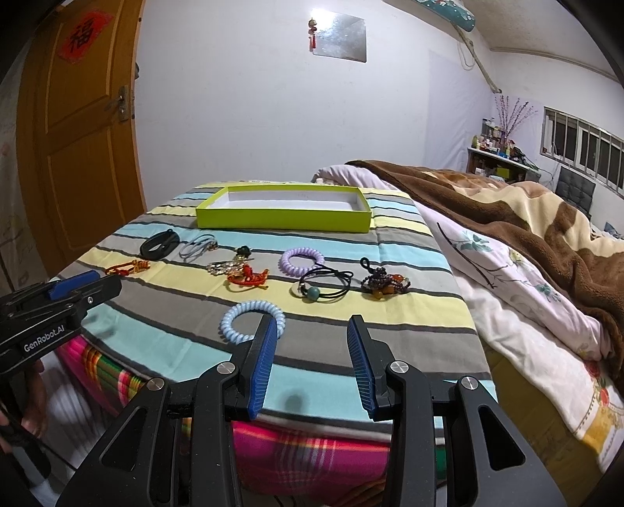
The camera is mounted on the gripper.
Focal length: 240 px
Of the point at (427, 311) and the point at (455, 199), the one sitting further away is the point at (455, 199).
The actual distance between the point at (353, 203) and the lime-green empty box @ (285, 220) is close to 182 mm.
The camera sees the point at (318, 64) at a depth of 1145 mm.
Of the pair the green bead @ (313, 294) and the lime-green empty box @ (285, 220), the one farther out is the lime-green empty box.
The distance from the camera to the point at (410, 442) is 44 mm.
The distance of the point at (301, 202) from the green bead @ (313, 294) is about 286 mm.
